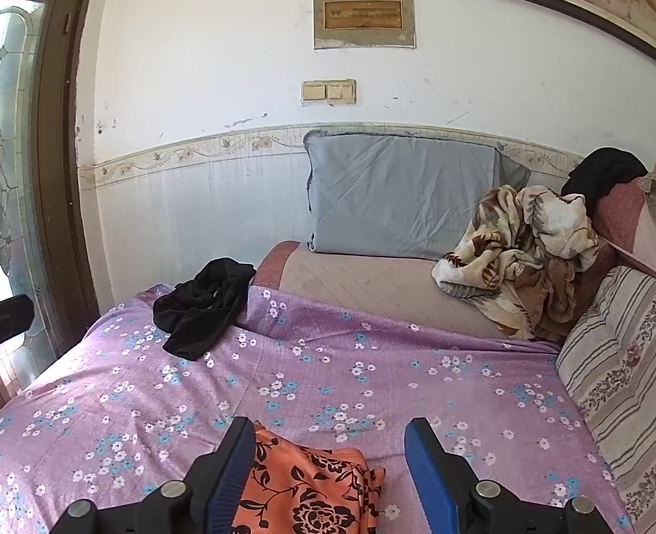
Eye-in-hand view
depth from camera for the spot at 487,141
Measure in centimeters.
About 94.7 centimeters.

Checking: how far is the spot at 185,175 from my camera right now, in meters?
That's 1.129 meters.

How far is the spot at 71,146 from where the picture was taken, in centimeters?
Its depth is about 102.3 centimeters.

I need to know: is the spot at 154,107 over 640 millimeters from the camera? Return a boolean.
true

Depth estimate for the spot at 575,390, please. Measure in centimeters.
That's 58.1 centimeters.

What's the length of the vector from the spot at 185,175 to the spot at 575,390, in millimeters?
They're about 1353 millimeters apart.

